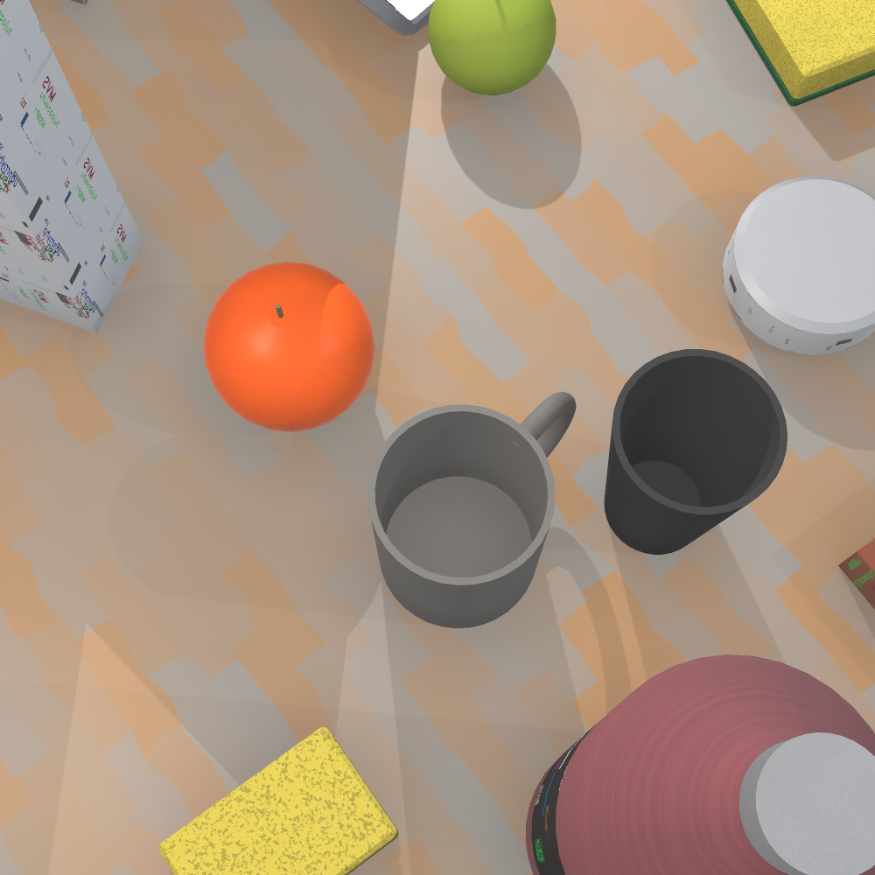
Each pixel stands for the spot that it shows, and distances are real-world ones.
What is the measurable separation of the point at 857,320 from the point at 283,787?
13.37 inches

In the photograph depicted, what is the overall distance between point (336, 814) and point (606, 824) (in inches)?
9.20

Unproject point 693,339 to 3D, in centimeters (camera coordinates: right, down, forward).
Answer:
(12.8, -4.9, 64.1)

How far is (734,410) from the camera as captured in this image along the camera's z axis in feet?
1.780

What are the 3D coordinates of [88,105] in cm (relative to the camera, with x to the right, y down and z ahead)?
(-18.6, -17.7, 68.5)

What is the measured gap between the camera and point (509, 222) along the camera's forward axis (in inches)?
26.07

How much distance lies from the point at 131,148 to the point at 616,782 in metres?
0.468

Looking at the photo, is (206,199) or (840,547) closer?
(840,547)

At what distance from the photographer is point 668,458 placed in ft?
2.012

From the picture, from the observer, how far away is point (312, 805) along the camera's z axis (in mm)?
545

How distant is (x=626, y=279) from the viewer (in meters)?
0.652

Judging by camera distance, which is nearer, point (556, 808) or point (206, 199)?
point (556, 808)

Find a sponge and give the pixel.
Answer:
(287, 820)

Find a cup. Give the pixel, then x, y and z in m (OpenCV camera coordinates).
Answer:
[689, 448], at (0.117, 0.005, 0.594)

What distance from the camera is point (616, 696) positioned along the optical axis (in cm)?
58.6

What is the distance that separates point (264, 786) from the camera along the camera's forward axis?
0.547 m

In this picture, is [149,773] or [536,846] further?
[149,773]

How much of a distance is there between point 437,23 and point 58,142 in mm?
213

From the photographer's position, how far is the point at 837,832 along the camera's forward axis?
269 millimetres
